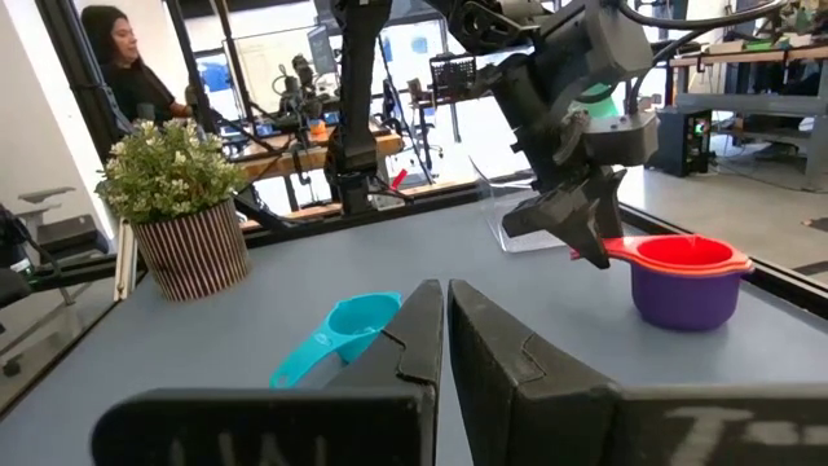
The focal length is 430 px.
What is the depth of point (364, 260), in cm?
61.8
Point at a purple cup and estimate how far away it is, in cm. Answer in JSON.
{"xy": [685, 304], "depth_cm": 34.5}
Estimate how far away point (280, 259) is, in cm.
67.8
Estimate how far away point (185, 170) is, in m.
0.540
